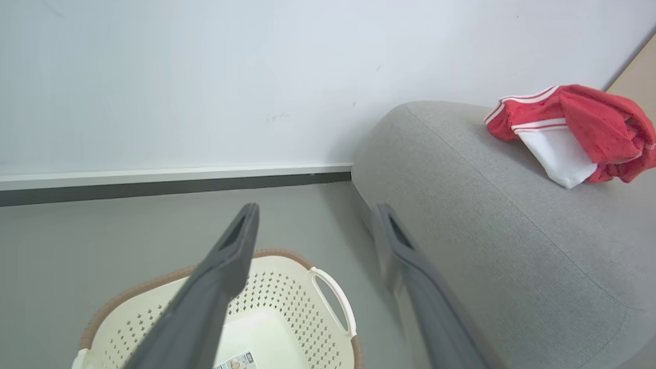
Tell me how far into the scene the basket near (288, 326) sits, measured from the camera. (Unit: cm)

46.8 centimetres.

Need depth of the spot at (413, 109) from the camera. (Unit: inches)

23.8 inches.

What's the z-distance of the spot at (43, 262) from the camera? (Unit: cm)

40.9 centimetres.

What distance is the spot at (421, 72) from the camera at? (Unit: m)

0.738 metres.

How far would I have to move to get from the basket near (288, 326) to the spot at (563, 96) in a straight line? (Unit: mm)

587 millimetres.

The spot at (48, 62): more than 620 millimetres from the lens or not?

No.

